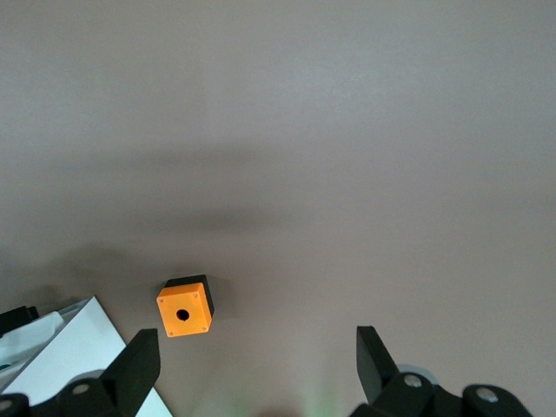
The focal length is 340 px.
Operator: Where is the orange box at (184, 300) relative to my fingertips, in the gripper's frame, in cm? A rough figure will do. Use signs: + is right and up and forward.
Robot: [-14, -13, 37]
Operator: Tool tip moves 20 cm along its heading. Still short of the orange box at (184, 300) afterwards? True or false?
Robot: true
